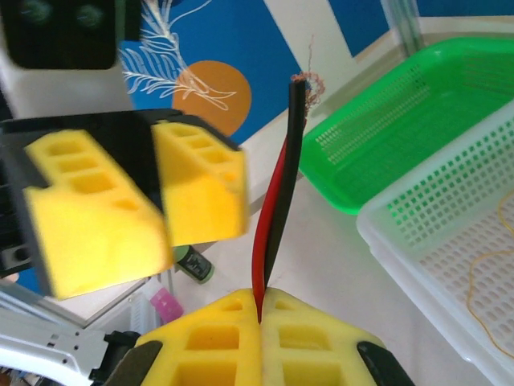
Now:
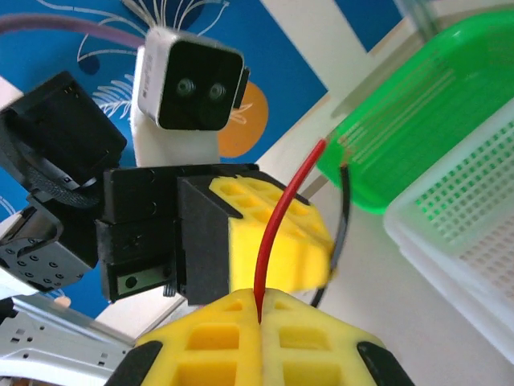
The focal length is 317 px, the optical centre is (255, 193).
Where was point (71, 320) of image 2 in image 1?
[18, 297]
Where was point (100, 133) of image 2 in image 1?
moved
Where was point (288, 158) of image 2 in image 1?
[265, 151]
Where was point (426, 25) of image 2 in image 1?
[410, 40]
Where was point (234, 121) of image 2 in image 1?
[215, 105]
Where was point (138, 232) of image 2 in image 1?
moved
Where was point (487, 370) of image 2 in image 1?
[434, 365]
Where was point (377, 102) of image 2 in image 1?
[358, 107]
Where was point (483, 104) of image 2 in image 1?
[453, 123]
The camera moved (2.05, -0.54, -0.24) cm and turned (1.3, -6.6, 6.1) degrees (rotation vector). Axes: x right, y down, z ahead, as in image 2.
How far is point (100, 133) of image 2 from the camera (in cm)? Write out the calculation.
In image 1: it moved, so can't triangulate
Depth by eye ≈ 20.3 cm
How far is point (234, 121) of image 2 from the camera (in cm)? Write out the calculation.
In image 1: (215, 105)
Lens distortion: small
Without the rotation = (215, 105) rotated by (-1.3, 6.6, -6.1) degrees = (243, 116)
Disparity in x = 243 - 234 = 9 px, too small to triangulate
Depth by eye ≈ 64.8 cm
